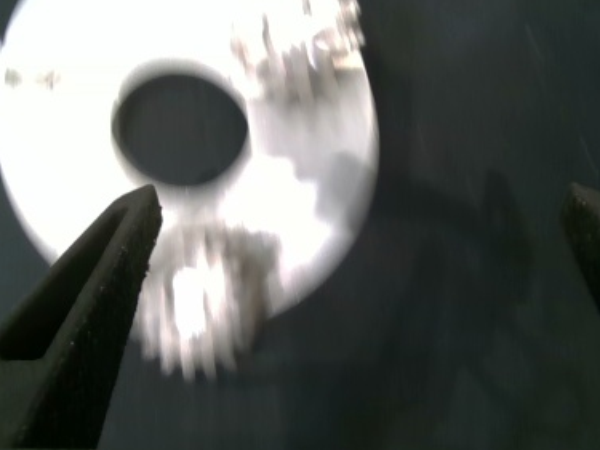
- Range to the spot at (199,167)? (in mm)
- about 193 mm
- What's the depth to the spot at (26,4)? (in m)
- about 0.177 m
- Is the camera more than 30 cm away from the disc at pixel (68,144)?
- no
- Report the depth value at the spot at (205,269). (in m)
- about 0.180 m
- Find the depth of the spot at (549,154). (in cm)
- about 18.1 cm
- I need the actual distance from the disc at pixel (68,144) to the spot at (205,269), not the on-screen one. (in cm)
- about 6.8 cm
